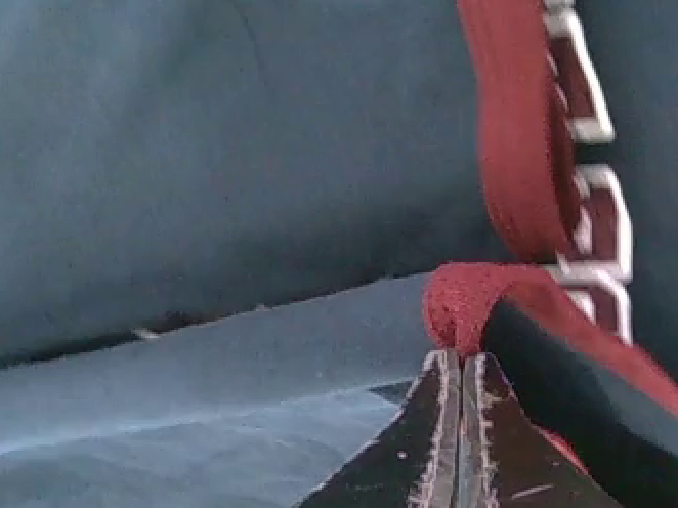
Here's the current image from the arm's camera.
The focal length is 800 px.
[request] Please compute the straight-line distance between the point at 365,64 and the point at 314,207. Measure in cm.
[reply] 3.4 cm
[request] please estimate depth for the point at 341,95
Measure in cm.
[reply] 18.8 cm
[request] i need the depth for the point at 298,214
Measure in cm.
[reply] 19.0 cm
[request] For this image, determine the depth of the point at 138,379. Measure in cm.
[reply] 19.9 cm
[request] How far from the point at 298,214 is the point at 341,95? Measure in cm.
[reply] 2.9 cm
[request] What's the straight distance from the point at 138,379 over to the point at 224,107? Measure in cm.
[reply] 6.8 cm
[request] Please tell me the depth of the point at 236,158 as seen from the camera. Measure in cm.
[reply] 19.8 cm
